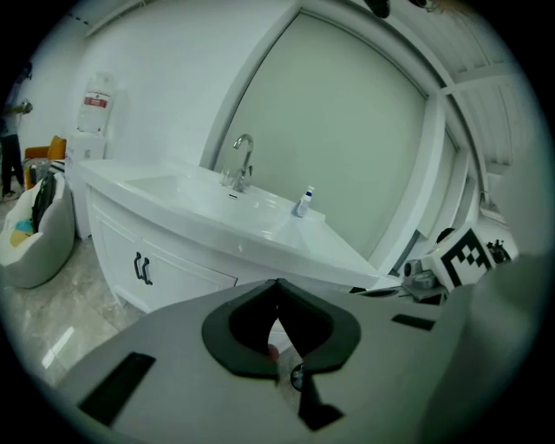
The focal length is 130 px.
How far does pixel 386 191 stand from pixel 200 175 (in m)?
1.348

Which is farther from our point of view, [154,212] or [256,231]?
[256,231]

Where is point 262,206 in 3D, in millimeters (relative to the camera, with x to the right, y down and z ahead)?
(-63, -62, 628)

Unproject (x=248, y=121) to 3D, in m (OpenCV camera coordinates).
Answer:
(-0.168, -0.613, 0.697)

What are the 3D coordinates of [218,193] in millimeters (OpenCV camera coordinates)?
(-264, -119, 569)

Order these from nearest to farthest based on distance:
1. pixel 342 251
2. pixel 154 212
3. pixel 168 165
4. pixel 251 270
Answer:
pixel 154 212
pixel 251 270
pixel 342 251
pixel 168 165

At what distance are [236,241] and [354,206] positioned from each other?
98.3 centimetres

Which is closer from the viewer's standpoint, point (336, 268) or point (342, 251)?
point (336, 268)

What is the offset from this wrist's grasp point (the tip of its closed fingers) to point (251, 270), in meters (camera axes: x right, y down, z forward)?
(-0.066, 0.069, 0.186)

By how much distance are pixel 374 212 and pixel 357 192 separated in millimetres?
265

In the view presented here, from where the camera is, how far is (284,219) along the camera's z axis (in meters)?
0.629

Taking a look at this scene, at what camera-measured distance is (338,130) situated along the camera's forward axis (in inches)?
28.94

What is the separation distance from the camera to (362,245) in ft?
3.438

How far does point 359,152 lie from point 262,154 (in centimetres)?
69.6

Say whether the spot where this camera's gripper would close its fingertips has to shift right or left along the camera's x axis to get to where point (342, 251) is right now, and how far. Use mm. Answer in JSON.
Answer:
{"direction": "right", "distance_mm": 216}

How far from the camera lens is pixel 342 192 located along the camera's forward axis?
0.877 m

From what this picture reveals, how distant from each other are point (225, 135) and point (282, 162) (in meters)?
0.407

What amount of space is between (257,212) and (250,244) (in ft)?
1.260

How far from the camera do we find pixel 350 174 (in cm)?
83.9

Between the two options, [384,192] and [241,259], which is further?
[384,192]

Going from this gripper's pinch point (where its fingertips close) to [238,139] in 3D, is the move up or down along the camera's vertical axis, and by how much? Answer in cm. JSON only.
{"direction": "up", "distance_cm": 36.2}

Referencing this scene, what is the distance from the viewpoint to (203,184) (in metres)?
0.563

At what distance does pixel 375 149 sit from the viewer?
2.566ft

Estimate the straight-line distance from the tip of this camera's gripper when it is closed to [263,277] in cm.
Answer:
21.4

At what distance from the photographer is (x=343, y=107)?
678mm

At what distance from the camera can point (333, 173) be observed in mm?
832

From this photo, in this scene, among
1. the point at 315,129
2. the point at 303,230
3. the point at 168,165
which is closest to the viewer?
the point at 303,230
